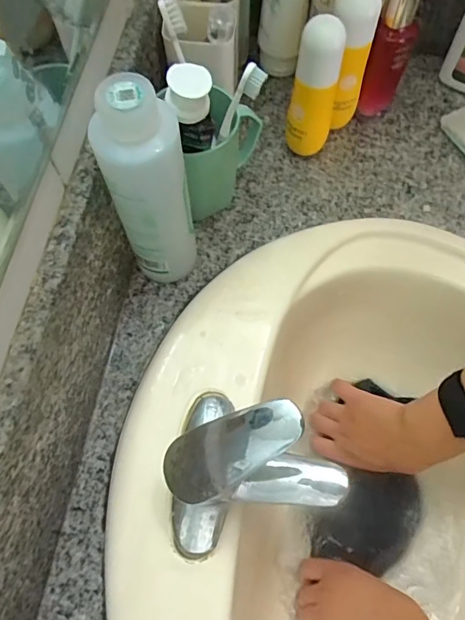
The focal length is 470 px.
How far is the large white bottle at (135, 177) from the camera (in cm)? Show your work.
Endpoints: (108, 75), (186, 275)
Actual size ≈ 17.7 cm
Size in the image = √((186 - 108)² + (275 - 75)²) = 215 px
Depth = focal length × actual size / size in the image = 470 × 17.7 / 215 = 38.7 cm
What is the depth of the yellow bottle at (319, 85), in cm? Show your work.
Endpoints: (327, 14), (300, 156)
Actual size ≈ 14.8 cm
Size in the image = √((327 - 300)² + (156 - 14)²) = 145 px
Depth = focal length × actual size / size in the image = 470 × 14.8 / 145 = 48.0 cm
